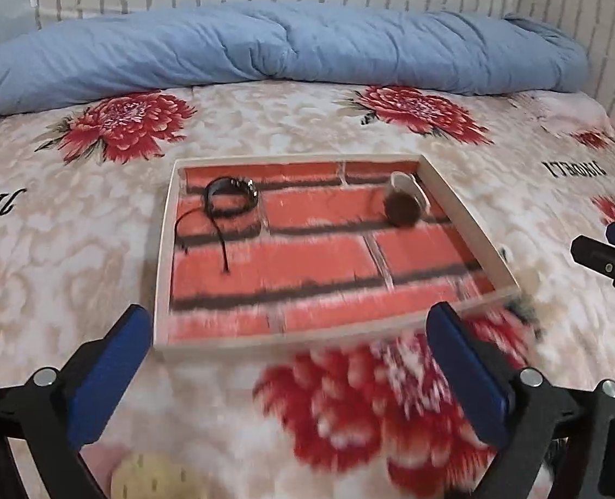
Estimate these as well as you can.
* **point (x=198, y=480) depth (from camera):** 183 millimeters
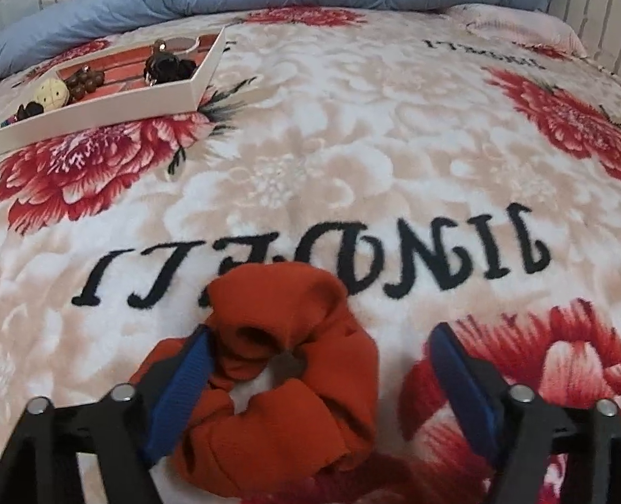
* **point (x=122, y=188) depth (from camera):** 218 millimeters
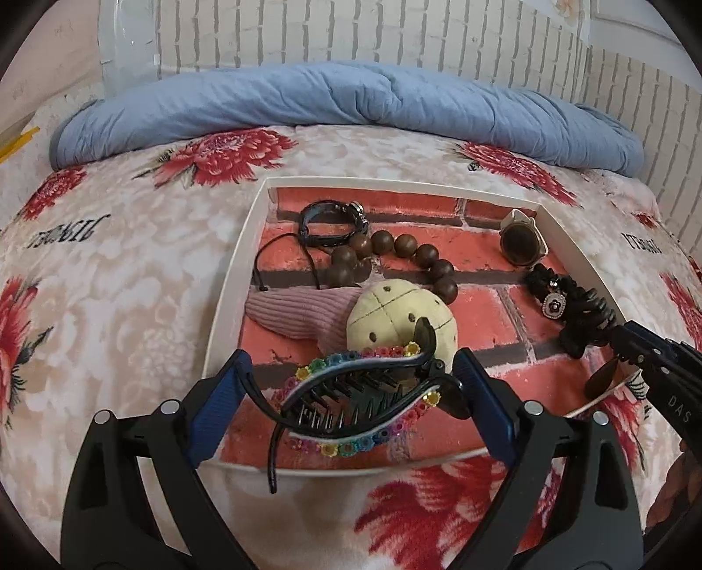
* **point (x=209, y=230) depth (from camera):** 231 millimeters
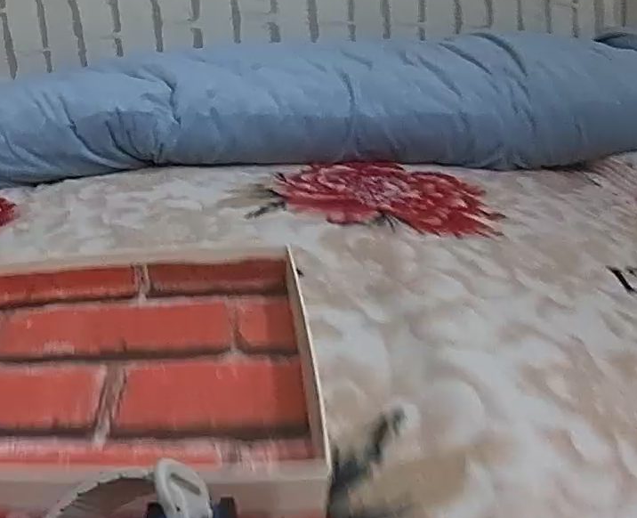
* **point (x=125, y=20) depth (from camera):** 1036 millimeters
